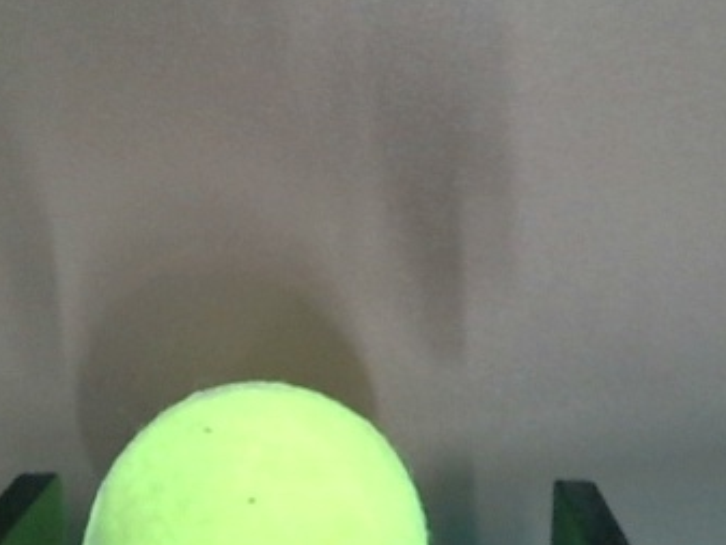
What distance is the spot at pixel (604, 63) from the camera at?
A: 18.8 cm B: 9.2 cm
A

whether the spot at pixel (444, 543) is farther from the viewer than the spot at pixel (268, 485)
A: No B: Yes
B

Quick one: depth of the spot at pixel (707, 225)?
A: 12.5 cm B: 19.8 cm C: 7.9 cm
B

how about the spot at pixel (169, 278), is it farther than 48 cm from the camera
A: No B: Yes
A

how far the spot at pixel (169, 278) from the spot at pixel (604, 63)
A: 11.2 cm B: 6.0 cm
A

i need the depth for the spot at pixel (543, 132)
A: 39.0 cm B: 19.1 cm C: 9.3 cm D: 4.6 cm
B

